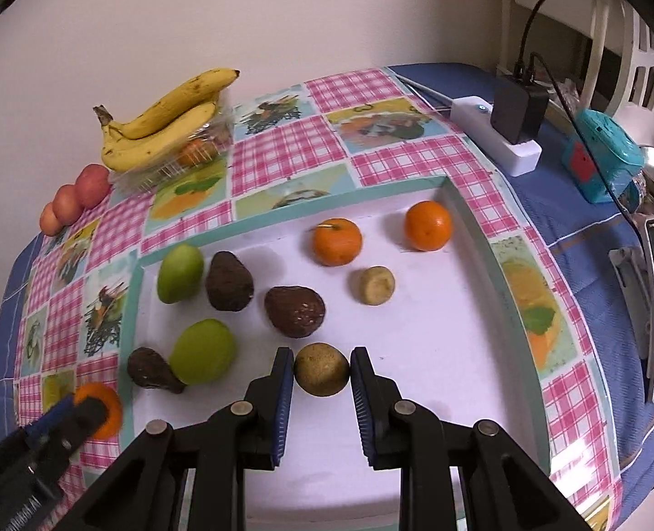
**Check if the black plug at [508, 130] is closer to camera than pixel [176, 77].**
Yes.

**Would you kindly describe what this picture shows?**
A robot's black gripper reaches over a table where various fruits are laid out on a white board with a green border, with more fruit around it and a power strip nearby.

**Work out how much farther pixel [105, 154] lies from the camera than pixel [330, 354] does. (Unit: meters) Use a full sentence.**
Relative to the camera, pixel [105, 154] is deeper than pixel [330, 354] by 0.143 m.

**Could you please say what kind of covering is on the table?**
The table has a pink-and-white checked cloth with fruit pictures, lying over a blue cloth.

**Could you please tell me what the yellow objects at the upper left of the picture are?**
Bananas

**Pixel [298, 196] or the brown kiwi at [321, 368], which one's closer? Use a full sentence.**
Of the brown kiwi at [321, 368] and pixel [298, 196], the one in front from the camera's view is the brown kiwi at [321, 368].

